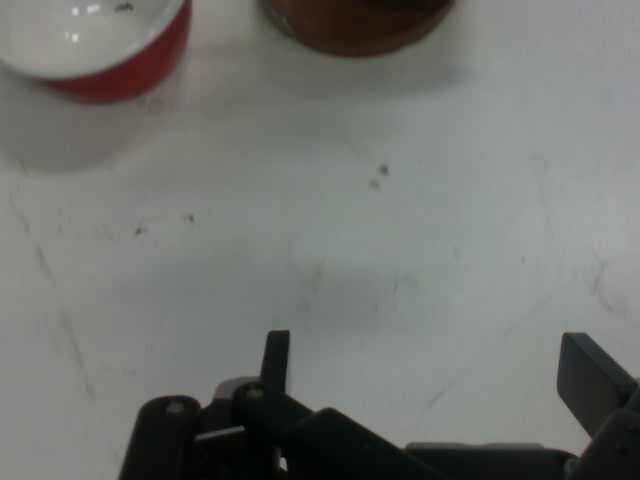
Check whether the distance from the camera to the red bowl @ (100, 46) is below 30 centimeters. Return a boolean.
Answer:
false
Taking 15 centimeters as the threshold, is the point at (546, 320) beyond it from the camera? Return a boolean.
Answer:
true
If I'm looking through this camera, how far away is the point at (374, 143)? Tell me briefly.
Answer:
From where the picture was taken, the point at (374, 143) is about 40.1 centimeters away.
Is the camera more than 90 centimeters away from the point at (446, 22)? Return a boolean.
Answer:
false
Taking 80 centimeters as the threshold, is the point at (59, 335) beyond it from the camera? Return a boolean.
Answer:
false
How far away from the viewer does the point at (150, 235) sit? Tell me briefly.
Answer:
The point at (150, 235) has a depth from the camera of 39.8 centimeters.
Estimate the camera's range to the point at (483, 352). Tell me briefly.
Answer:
From the lens, the point at (483, 352) is about 34.5 centimeters away.
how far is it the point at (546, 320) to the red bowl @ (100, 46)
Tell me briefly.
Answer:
Measured point to point, the point at (546, 320) and the red bowl @ (100, 46) are 36.6 centimeters apart.
